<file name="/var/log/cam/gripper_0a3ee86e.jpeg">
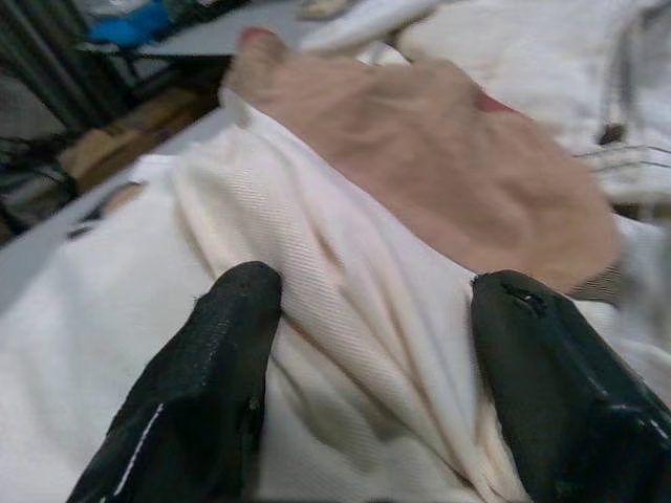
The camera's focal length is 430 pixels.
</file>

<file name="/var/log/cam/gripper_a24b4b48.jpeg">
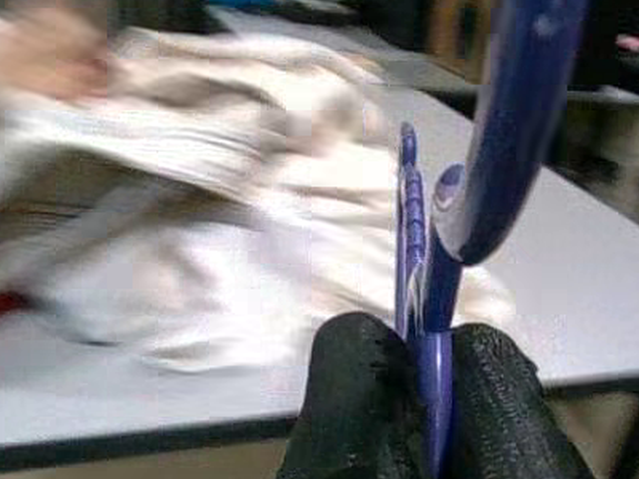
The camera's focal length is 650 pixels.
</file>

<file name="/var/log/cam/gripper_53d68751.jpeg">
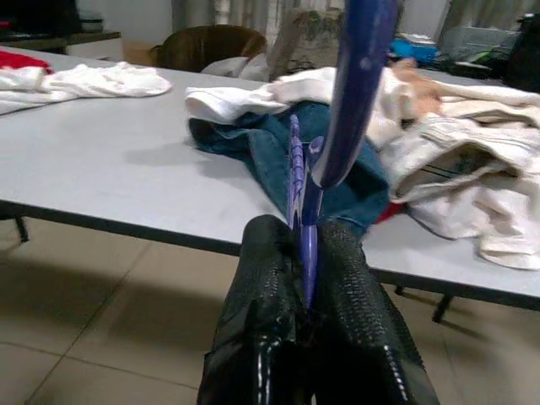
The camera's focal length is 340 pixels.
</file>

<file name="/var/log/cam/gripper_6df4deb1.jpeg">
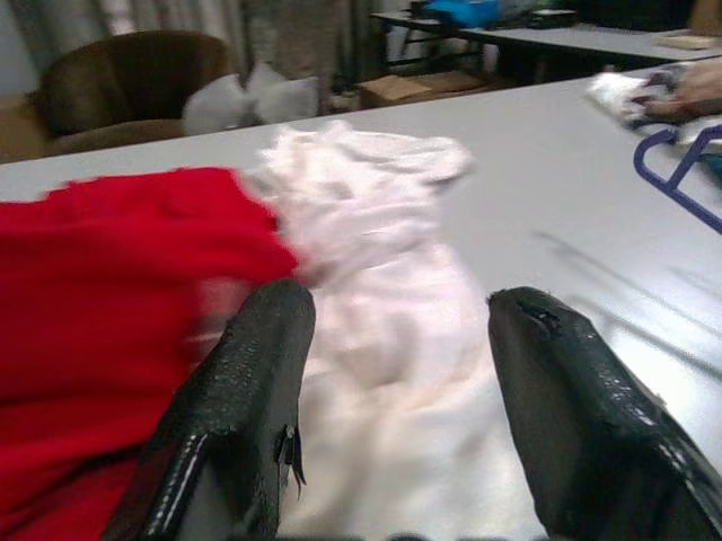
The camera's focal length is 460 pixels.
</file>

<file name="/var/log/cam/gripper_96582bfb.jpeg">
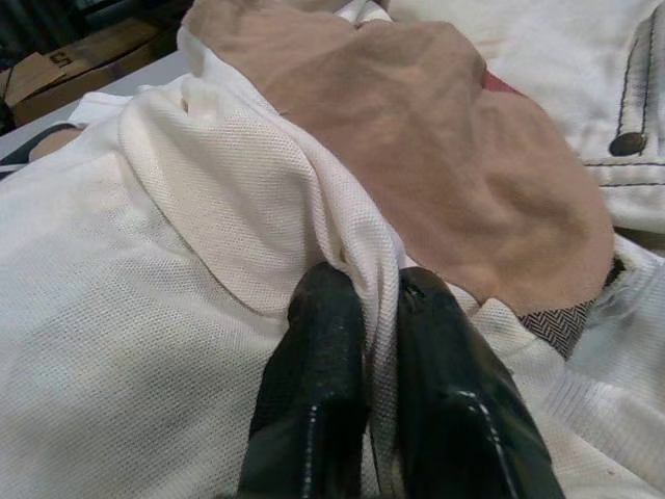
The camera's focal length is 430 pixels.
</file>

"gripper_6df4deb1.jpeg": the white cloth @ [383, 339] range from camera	236 millimetres.
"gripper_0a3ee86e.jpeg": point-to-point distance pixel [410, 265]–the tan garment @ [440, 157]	54 millimetres.
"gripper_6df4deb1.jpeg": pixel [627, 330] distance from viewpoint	290 millimetres.
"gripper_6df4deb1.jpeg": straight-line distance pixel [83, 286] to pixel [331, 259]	166 millimetres.
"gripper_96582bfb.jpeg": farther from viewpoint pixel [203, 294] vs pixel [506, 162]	Pixel [506, 162].
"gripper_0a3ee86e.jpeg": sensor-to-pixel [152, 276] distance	121 millimetres.
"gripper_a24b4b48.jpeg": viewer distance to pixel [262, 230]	362 millimetres.
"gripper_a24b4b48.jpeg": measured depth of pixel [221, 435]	273 millimetres.
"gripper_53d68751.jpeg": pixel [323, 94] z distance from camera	375 millimetres.
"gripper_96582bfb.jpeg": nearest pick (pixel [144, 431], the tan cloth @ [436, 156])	Pixel [144, 431].
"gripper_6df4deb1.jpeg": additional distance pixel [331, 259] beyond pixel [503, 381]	229 millimetres.
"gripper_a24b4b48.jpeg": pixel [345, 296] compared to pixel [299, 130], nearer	Pixel [345, 296].
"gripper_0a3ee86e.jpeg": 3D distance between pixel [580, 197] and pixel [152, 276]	130 millimetres.
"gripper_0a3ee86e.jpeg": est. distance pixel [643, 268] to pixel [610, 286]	10 millimetres.
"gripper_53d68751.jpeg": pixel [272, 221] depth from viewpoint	84 millimetres.
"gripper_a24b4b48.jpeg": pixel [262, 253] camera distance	353 millimetres.
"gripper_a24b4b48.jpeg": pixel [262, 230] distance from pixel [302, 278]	39 millimetres.
